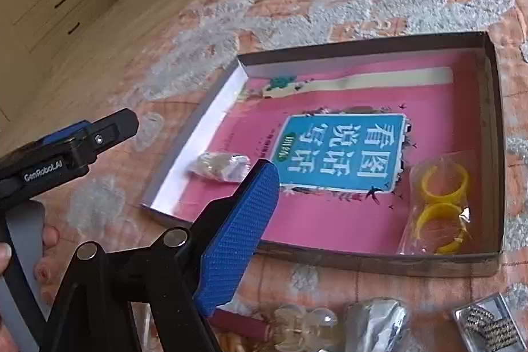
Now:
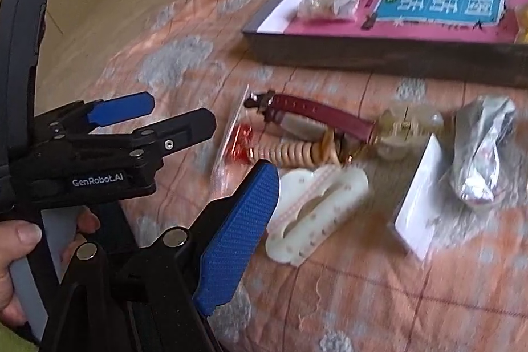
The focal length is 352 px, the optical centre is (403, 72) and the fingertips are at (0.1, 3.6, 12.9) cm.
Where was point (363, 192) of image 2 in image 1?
out of view
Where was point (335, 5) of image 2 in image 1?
[224, 173]
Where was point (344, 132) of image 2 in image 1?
[243, 334]
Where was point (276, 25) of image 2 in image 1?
[173, 188]
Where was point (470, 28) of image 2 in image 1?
[362, 198]
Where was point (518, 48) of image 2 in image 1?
[401, 259]
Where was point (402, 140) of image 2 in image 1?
[295, 344]
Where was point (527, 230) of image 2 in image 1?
out of view
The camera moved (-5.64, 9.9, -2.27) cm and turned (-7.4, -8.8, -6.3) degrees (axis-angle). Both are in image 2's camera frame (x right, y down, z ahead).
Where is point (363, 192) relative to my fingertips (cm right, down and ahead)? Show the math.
Same point in image 1: out of view, so can't triangulate
Depth ≈ 19.5 cm
Right of the camera ≈ -2.3 cm
Down from the camera ≈ 7.0 cm
Offset = (right, down, depth) - fingertips = (-2.3, 7.0, 19.5) - (0.1, 3.6, 12.9) = (-2.4, 3.4, 6.6) cm
Between the fingers? no
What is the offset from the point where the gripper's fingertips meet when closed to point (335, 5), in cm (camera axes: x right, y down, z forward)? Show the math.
Same point in image 1: (224, 173)
Lens distortion: too large to triangulate
Depth ≈ 32.5 cm
Right of the camera ≈ -6.4 cm
Down from the camera ≈ -6.3 cm
Offset = (right, down, depth) - fingertips = (-6.4, -6.3, 32.5) - (0.1, 3.6, 12.9) = (-6.5, -9.9, 19.6) cm
Between the fingers? no
